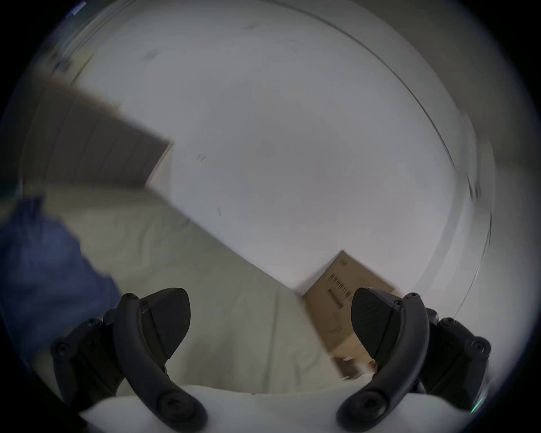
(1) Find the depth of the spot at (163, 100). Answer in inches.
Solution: 33.7 in
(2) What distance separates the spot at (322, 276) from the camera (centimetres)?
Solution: 117.5 cm
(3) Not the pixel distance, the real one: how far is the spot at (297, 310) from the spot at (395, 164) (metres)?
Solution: 1.482 m
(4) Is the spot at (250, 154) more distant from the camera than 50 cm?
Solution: yes
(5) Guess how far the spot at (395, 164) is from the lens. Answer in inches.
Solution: 44.2 in
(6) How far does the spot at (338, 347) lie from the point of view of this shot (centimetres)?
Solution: 61.5 cm
